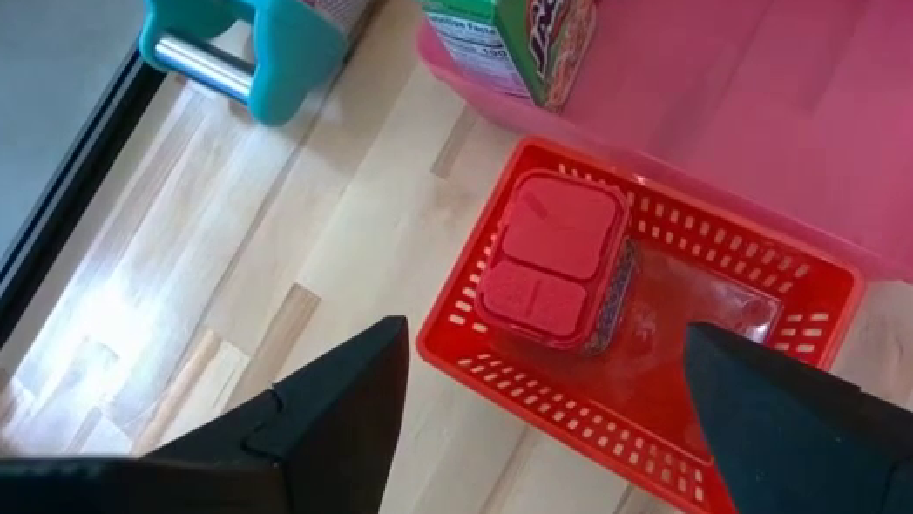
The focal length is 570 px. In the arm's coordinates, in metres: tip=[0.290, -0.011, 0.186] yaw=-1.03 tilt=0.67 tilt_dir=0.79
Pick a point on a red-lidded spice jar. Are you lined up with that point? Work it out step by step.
Red-lidded spice jar: pixel (547, 260)
Going straight down, the gripper lands at: (589, 387)
Gap right in the picture ≈ -0.010 m
Gap up in the picture ≈ 0.043 m
Picture right, in the arm's axes = (cos(yaw), sin(yaw)) = (cos(-1.03), sin(-1.03)) = (0.515, -0.857)
Picture up, in the arm's axes = (-sin(yaw), cos(yaw)) = (0.857, 0.515)
Move = gap right × picture right + gap up × picture up = -0.010 × (0.515, -0.857) + 0.043 × (0.857, 0.515) = (0.032, 0.031) m
Goal = tip + move = (0.290, -0.011) + (0.032, 0.031) = (0.322, 0.020) m
Length of the move = √(0.032² + 0.031²) = 0.045 m
Lined up (within 0.02 m)? 0.045 ≥ 0.02, so no
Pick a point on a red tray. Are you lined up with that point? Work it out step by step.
Red tray: pixel (488, 375)
Going straight down, the gripper lands at: (589, 387)
Gap right in the picture ≈ -0.043 m
Gap up in the picture ≈ 0.004 m
Picture right, in the arm's axes = (cos(yaw), sin(yaw)) = (cos(-1.03), sin(-1.03)) = (0.515, -0.857)
Picture up, in the arm's axes = (-sin(yaw), cos(yaw)) = (0.857, 0.515)
Move = gap right × picture right + gap up × picture up = -0.043 × (0.515, -0.857) + 0.004 × (0.857, 0.515) = (-0.019, 0.039) m
Goal = tip + move = (0.290, -0.011) + (-0.019, 0.039) = (0.271, 0.028) m
Length of the move = √((-0.019)² + 0.039²) = 0.043 m
Lined up (within 0.02 m)? 0.043 ≥ 0.02, so no
